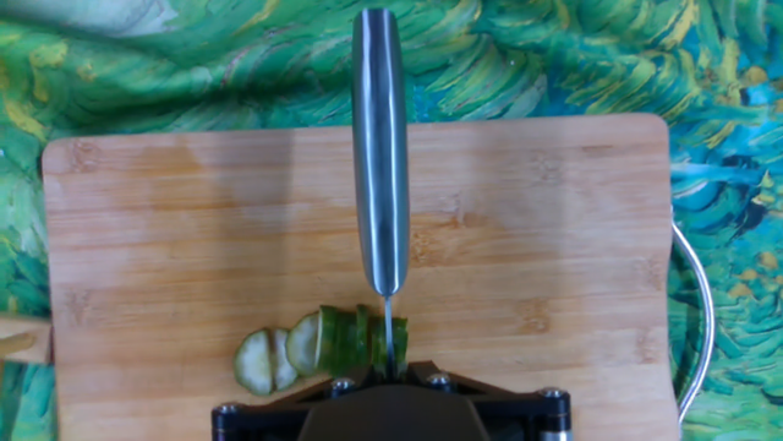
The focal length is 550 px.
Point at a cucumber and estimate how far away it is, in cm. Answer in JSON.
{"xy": [251, 357], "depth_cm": 29.1}
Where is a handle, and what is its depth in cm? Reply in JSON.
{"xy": [707, 341], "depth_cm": 31.9}
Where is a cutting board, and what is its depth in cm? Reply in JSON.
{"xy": [202, 219], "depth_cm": 29.5}
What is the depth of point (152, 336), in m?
0.295
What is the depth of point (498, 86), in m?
0.311
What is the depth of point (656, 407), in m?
0.307
